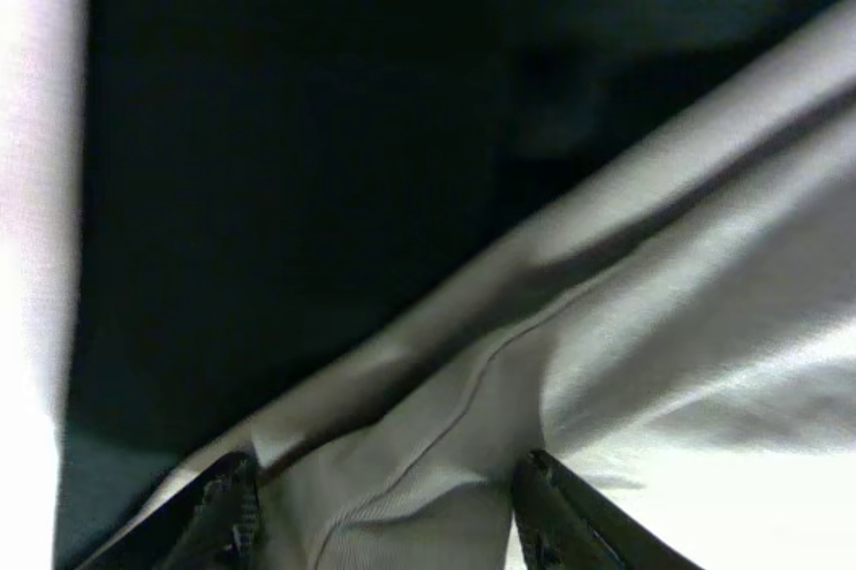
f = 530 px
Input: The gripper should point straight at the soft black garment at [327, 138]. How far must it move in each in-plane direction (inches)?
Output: left 0.3, up 2.4
